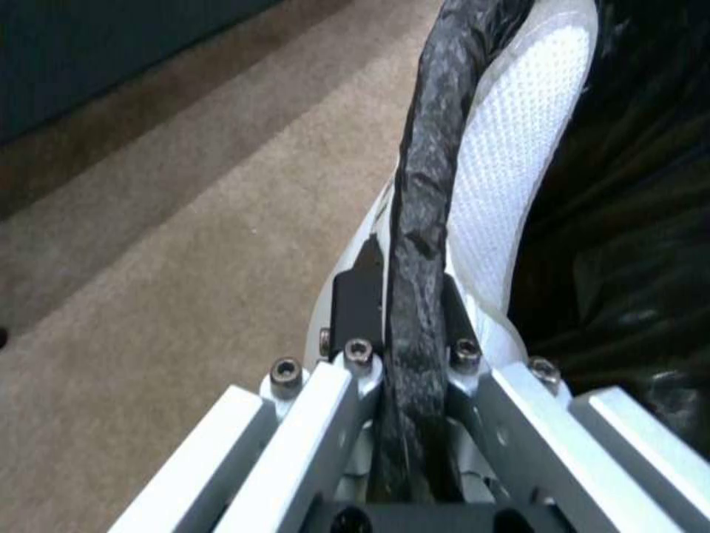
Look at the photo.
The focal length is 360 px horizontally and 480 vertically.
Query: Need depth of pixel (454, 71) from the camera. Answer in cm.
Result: 11.0 centimeters
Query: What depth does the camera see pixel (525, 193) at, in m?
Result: 0.167 meters
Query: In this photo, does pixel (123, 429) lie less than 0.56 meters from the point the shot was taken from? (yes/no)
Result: yes
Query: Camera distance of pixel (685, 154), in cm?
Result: 18.8 centimeters
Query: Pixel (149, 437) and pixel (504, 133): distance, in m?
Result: 0.413 meters
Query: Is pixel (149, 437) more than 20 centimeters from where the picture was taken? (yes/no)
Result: yes
